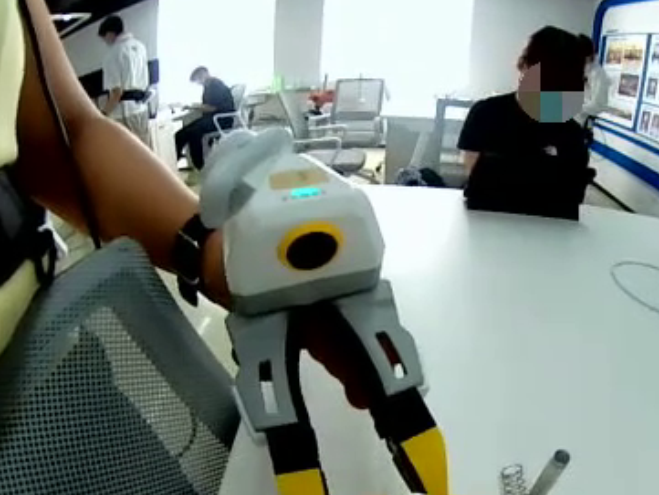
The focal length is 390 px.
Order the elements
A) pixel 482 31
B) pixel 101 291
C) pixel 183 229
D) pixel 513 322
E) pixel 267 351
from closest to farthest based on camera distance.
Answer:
pixel 267 351
pixel 101 291
pixel 183 229
pixel 513 322
pixel 482 31

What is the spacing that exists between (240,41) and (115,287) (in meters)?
4.857

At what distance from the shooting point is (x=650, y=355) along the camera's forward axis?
29.3 cm

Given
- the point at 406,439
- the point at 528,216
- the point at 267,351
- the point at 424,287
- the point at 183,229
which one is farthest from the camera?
the point at 528,216

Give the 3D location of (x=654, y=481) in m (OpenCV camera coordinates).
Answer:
(0.237, 0.169, 0.169)

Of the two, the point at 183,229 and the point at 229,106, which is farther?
the point at 229,106

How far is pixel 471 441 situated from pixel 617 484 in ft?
0.399

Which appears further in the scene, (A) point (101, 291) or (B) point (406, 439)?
(A) point (101, 291)

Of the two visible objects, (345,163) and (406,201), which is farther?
(345,163)

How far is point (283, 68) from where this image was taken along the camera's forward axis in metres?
4.369

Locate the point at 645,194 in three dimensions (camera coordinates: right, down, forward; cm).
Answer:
(271.2, -62.2, 256.3)

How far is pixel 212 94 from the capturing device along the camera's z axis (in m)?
3.862

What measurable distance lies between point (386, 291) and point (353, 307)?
0.021m

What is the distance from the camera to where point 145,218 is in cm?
27.8

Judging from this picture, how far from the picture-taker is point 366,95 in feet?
11.024

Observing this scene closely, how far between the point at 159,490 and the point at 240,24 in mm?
4998

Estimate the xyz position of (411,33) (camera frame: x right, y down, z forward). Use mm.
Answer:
(777, -2503, 3904)

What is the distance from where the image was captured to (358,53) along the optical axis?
13.535 ft

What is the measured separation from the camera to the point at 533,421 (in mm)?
249

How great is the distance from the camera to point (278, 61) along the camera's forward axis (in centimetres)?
433.8

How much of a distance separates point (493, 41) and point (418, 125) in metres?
2.728

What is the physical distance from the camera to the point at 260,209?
0.514 feet

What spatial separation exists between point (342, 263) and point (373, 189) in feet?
2.038
